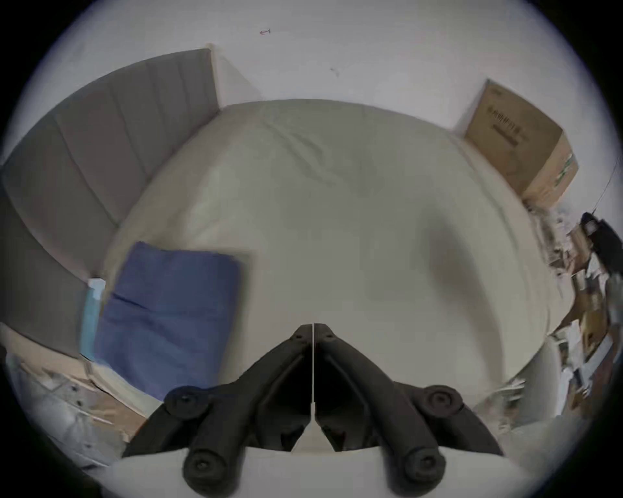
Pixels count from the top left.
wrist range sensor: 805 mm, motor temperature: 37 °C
Operator: What's the camera's distance to the blue shirt located at (165,313) in centimeters?
Robot: 18.2 cm
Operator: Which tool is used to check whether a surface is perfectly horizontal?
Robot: A spirit level
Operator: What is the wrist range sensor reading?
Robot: 805 mm
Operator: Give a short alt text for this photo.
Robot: Gripper above a bed with folded fabric
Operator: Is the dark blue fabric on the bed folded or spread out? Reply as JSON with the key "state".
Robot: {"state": "folded"}
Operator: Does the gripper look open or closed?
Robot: Closed
Operator: How far is the spot at pixel (204,308) from me, looking through this camera in centimeters?
Robot: 19.6 cm
